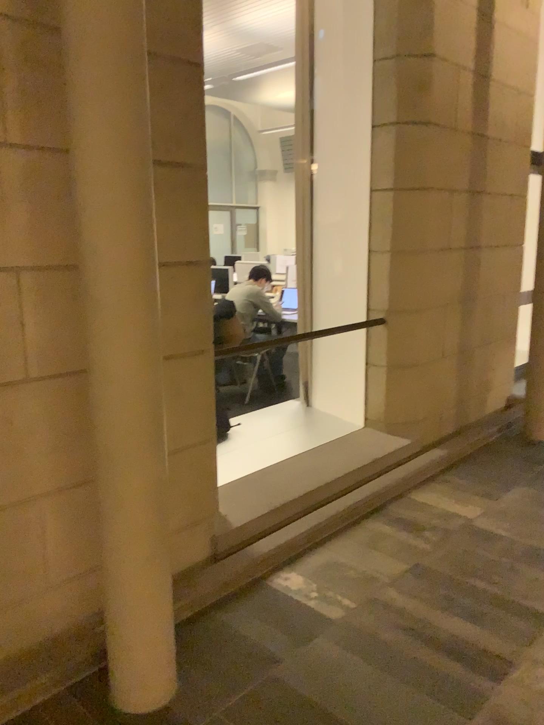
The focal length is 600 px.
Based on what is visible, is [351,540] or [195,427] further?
[351,540]

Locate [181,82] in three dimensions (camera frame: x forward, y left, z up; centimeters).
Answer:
(235, 35, 106)

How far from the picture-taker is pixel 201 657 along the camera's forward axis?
2.13m

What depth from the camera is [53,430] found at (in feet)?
7.19

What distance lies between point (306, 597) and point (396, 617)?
1.22 feet

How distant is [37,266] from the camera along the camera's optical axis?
2.05 meters

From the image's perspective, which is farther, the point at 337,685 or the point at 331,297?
the point at 331,297

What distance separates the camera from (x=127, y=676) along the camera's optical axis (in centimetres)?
190

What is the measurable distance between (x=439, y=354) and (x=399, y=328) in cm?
48

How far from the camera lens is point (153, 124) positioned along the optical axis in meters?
2.27

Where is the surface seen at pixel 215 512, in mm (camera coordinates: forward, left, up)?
(2908, 269, -765)

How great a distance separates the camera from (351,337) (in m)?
4.37

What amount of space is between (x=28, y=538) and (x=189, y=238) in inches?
51.4

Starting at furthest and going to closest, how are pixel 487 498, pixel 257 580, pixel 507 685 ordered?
pixel 487 498, pixel 257 580, pixel 507 685

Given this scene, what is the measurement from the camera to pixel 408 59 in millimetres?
3713

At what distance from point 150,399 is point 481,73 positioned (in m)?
3.71

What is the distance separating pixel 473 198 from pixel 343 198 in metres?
0.99

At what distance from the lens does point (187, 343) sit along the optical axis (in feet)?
8.18

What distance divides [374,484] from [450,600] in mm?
1037

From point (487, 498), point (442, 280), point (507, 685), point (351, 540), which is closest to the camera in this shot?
point (507, 685)

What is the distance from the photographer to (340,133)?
13.6ft

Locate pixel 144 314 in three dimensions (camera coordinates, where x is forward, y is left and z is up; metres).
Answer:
(1.73, 0.36, 0.12)

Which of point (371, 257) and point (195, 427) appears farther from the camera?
point (371, 257)
